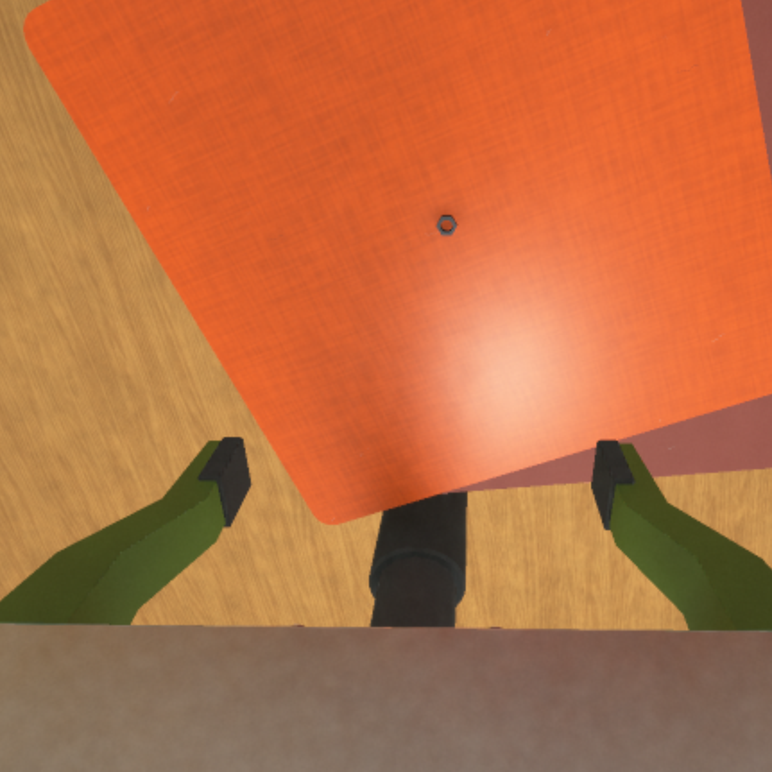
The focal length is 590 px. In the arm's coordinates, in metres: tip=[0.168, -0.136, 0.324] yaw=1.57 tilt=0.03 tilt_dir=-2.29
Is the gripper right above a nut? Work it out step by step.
Nut: pixel (452, 221)
Where the gripper would land: (452, 236)
Error right in the image: about 0.000 m
Error up in the image: about 0.012 m
Image right, in the arm's axes = (cos(yaw), sin(yaw)) = (cos(1.57), sin(1.57)) = (0.001, 1.000)
Image up, in the arm's axes = (-sin(yaw), cos(yaw)) = (-1.000, 0.001)
Move = error right * image right + error up * image up = 0.000 * (0.001, 1.000) + 0.012 * (-1.000, 0.001) = (-0.012, 0.000) m
Goal = tip + move = (0.168, -0.136) + (-0.012, 0.000) = (0.156, -0.136) m
Distance to move = sqrt((-0.012)^2 + 0.000^2) = 0.012 m
Lined up (within 0.02 m)? 0.012 < 0.02, so yes
